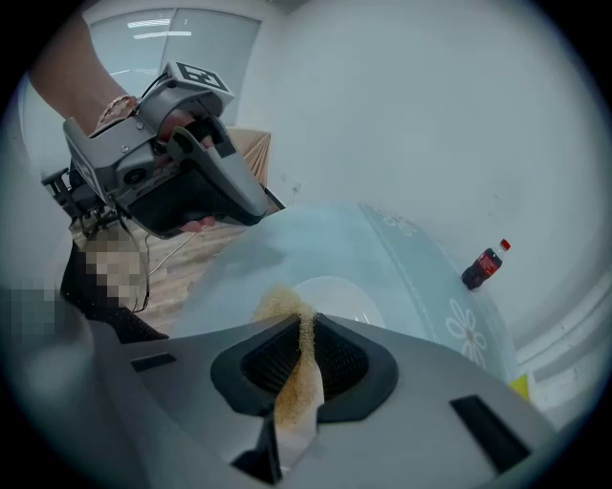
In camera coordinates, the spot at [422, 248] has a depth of 33.4 centimeters.
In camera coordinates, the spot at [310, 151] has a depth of 106.0 centimeters.
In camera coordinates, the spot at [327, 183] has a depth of 102.4 centimeters.
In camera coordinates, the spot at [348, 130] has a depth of 75.9 centimeters.
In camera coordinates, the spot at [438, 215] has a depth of 52.7 centimeters.
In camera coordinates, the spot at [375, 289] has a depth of 18.7 centimeters.
